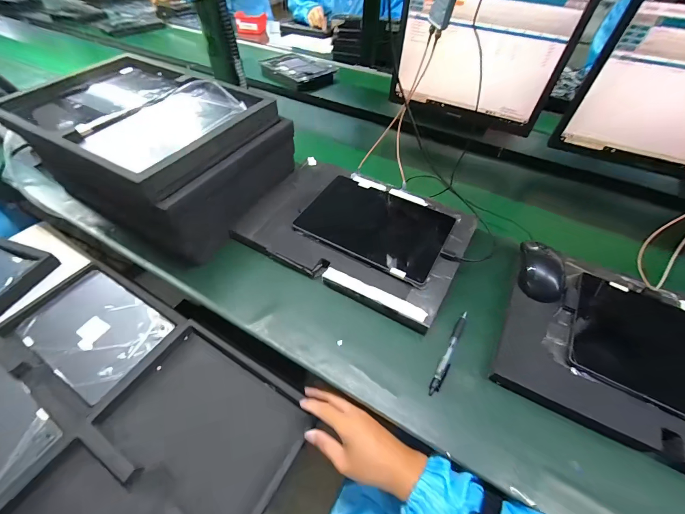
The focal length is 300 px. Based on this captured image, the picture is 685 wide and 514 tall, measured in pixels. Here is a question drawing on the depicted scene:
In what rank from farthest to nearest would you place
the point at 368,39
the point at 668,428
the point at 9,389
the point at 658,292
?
the point at 368,39
the point at 9,389
the point at 658,292
the point at 668,428

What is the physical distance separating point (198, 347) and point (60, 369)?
0.223 m

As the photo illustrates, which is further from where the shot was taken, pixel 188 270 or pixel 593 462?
pixel 188 270

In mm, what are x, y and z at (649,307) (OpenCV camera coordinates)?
(468, 76, 455)

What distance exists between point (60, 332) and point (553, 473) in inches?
31.76

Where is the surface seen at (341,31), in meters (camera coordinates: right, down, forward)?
(-0.004, -0.808, 1.069)

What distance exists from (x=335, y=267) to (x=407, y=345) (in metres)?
0.167

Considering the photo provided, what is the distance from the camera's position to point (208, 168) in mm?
470

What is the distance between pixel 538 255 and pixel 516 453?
0.281 m

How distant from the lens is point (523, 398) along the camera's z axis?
386 millimetres

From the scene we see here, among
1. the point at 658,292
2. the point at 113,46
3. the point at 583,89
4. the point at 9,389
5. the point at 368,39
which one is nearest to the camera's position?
the point at 658,292

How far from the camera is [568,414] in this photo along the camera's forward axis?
369 millimetres

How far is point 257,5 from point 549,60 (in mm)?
1704

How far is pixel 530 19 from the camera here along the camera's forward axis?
1.911ft

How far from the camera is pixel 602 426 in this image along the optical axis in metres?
0.356

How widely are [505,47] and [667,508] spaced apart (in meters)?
0.788

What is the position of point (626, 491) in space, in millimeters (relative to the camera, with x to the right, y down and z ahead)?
(320, 264, 337)

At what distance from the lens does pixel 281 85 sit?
997 mm

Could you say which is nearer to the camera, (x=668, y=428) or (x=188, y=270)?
(x=668, y=428)

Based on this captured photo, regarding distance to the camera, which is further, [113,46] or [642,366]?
[113,46]

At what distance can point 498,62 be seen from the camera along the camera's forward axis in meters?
0.658

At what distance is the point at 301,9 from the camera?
4.398 ft

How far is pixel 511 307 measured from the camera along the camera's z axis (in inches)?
17.84
